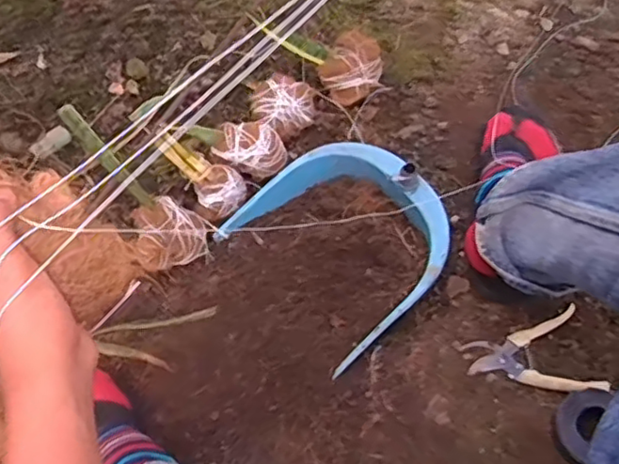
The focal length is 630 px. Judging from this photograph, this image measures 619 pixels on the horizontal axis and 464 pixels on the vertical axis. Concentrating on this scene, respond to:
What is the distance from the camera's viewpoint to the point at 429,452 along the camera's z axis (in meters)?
0.719

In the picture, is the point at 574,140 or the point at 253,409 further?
the point at 574,140

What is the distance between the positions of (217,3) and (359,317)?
582 mm

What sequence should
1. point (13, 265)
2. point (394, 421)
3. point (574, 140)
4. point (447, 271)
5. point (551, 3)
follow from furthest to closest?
1. point (551, 3)
2. point (574, 140)
3. point (447, 271)
4. point (394, 421)
5. point (13, 265)

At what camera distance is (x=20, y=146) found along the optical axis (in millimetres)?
918

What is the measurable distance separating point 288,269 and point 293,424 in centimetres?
19.2

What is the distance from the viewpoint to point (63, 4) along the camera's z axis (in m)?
1.042

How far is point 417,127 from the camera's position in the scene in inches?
36.51

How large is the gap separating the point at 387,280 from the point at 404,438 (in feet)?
0.601

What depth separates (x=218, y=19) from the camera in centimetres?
101.1

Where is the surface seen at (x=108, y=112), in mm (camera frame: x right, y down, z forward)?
(-299, -179, 941)

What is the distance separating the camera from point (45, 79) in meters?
0.960

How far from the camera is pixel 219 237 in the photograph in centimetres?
82.8

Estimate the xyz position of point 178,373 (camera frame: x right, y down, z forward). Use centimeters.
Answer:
(-15.9, 17.1, 76.5)

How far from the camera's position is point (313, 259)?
0.800m

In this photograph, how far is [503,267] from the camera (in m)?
0.711

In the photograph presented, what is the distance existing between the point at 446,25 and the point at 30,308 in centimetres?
82.7

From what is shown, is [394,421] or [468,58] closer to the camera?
[394,421]

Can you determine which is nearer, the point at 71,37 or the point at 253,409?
the point at 253,409

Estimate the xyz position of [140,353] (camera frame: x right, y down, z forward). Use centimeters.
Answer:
(-20.5, 14.8, 76.9)

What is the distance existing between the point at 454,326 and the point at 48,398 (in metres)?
0.542

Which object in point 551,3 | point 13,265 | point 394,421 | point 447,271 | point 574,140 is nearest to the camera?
point 13,265

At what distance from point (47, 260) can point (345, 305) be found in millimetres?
444
